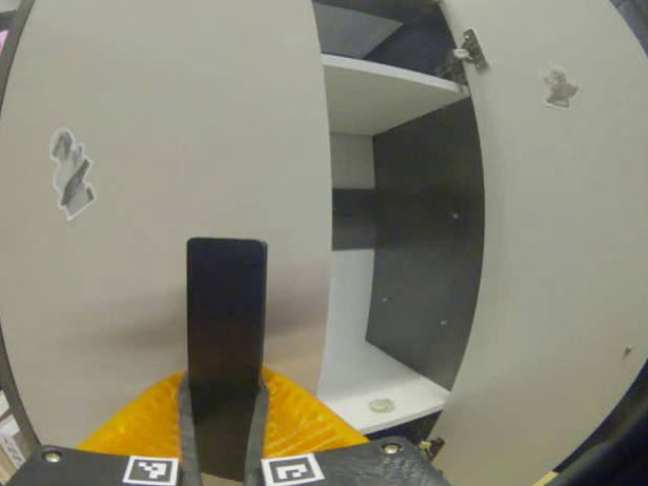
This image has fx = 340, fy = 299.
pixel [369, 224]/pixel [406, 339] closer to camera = pixel [406, 339]
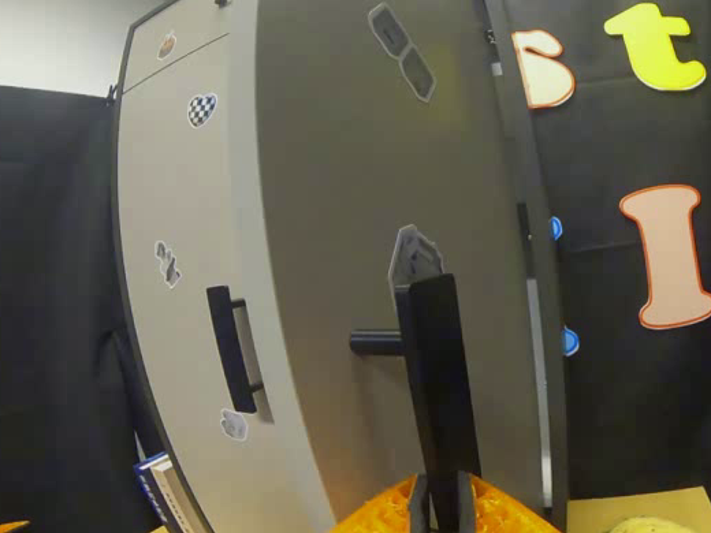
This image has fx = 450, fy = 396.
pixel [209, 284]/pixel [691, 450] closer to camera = pixel [209, 284]
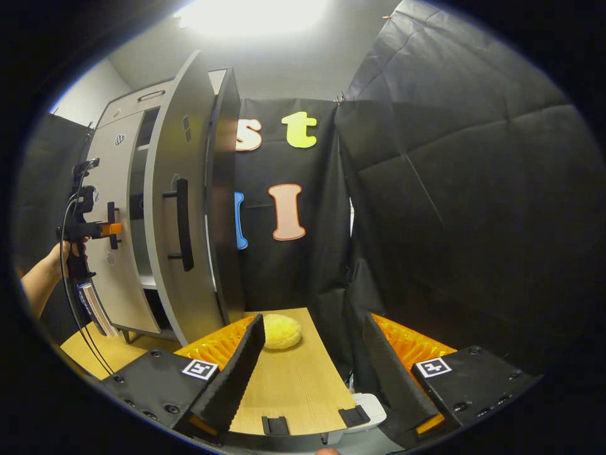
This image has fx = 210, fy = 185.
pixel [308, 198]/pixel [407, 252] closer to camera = pixel [407, 252]
